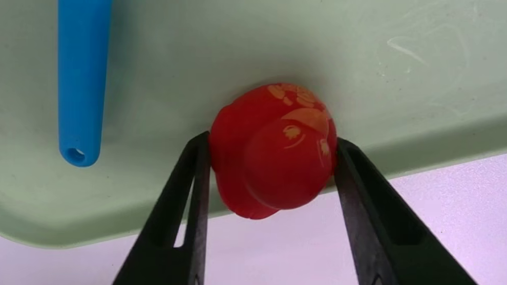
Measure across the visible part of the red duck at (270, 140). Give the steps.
True size ≈ 4.6 cm
Edges: (254, 88), (293, 208)
Size in pixels = √((293 - 254)² + (208 - 88)²) = 126 px
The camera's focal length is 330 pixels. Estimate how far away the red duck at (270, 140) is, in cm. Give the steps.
Depth = focal length × true size / size in pixels = 330 × 4.6 / 126 = 12.0 cm
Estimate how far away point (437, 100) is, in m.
0.120
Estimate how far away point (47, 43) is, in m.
0.113
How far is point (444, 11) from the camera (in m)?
0.102
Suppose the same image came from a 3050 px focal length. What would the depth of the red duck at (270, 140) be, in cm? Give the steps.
Depth = focal length × true size / size in pixels = 3050 × 4.6 / 126 = 111.3 cm
